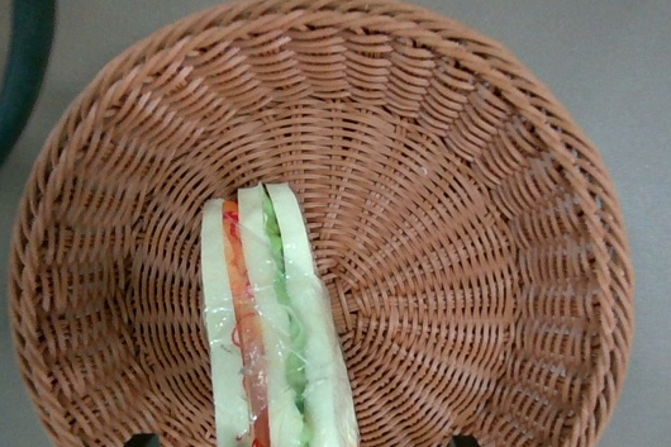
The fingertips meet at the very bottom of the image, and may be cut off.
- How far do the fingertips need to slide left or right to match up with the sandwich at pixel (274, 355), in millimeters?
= 15 left
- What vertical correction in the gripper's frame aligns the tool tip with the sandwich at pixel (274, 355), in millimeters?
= 22 up
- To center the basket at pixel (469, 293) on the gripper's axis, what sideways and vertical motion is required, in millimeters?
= 79 right, then 31 up
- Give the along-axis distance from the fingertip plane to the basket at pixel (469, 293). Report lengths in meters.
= 0.104
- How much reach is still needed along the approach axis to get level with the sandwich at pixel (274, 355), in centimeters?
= 2.7
